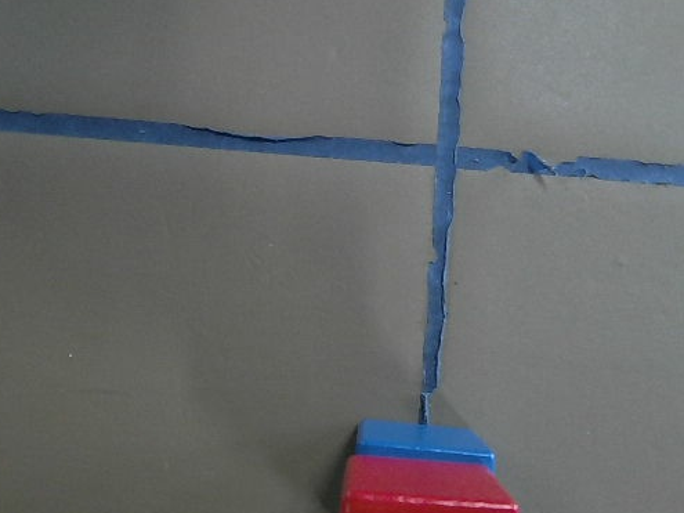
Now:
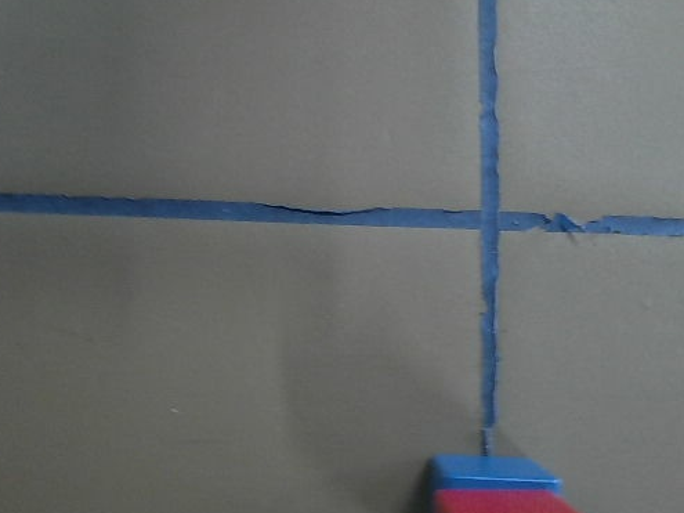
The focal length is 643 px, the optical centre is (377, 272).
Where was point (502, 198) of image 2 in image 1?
[462, 131]
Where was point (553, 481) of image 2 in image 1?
[488, 455]
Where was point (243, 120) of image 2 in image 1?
[168, 28]
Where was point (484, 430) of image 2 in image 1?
[423, 395]
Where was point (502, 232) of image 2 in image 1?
[459, 171]
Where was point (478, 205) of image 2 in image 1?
[434, 138]
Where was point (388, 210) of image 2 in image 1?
[330, 139]
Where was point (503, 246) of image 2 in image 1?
[460, 187]
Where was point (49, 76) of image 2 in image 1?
out of view
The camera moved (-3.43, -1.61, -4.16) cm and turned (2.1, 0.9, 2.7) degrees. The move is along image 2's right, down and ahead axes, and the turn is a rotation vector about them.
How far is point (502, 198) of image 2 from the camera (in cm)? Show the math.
Same point in image 1: (462, 131)
Lens distortion: small
Without the rotation = (462, 131) rotated by (-2.1, -0.9, -2.7) degrees = (445, 152)
Disparity in x = 445 - 502 = -57 px
Pixels from centre = 445 - 377 = 68 px
Depth = (focal length * move right - pixels from centre * move ahead) / disparity = (643 * (-3.43) - 68 * (-4.16)) / (-57) = (-2205.49 - (-282.88)) / (-57) = -1922.61 / (-57) = 33.7 cm
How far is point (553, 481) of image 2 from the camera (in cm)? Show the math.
Same point in image 1: (488, 455)
Lens distortion: small
Without the rotation = (488, 455) rotated by (-2.1, -0.9, -2.7) degrees = (488, 475)
Disparity in x = 488 - 553 = -65 px
Pixels from centre = 488 - 377 = 111 px
Depth = (focal length * move right - pixels from centre * move ahead) / disparity = (643 * (-3.43) - 111 * (-4.16)) / (-65) = (-2205.49 - (-461.76)) / (-65) = -1743.73 / (-65) = 26.8 cm
